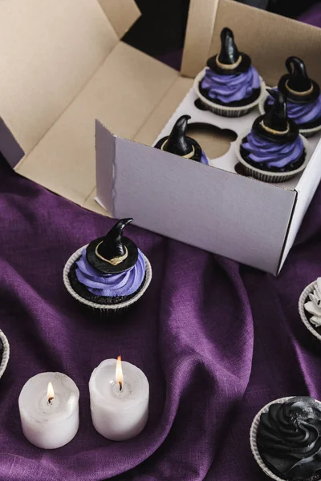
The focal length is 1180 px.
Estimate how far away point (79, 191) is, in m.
1.071
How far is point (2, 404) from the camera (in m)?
0.900
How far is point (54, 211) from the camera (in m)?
1.033
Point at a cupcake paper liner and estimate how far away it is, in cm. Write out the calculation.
Position in the image: (102, 305)
Opposite edges: (63, 279), (143, 293)
Size in the image = sqrt((143 - 63)^2 + (293 - 279)^2) = 81 px
Real size ≈ 6.5 cm
Depth = focal length * real size / size in the image = 1180 * 6.5 / 81 = 94.7 cm
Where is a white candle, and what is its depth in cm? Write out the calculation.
Position in the image: (119, 399)
Opposite edges: (115, 359), (122, 440)
Size in the image = sqrt((122 - 115)^2 + (440 - 359)^2) = 81 px
Real size ≈ 6.0 cm
Depth = focal length * real size / size in the image = 1180 * 6.0 / 81 = 87.4 cm
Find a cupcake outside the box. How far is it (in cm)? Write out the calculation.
Position in the image: (108, 272)
Opposite edges: (72, 296), (140, 250)
Size in the image = sqrt((140 - 72)^2 + (296 - 250)^2) = 82 px
Real size ≈ 6.6 cm
Depth = focal length * real size / size in the image = 1180 * 6.6 / 82 = 95.0 cm
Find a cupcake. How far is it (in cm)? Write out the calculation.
Position in the image: (273, 145)
Opposite edges: (269, 181), (280, 92)
Size in the image = sqrt((280 - 269)^2 + (181 - 92)^2) = 90 px
Real size ≈ 8.1 cm
Depth = focal length * real size / size in the image = 1180 * 8.1 / 90 = 106.2 cm
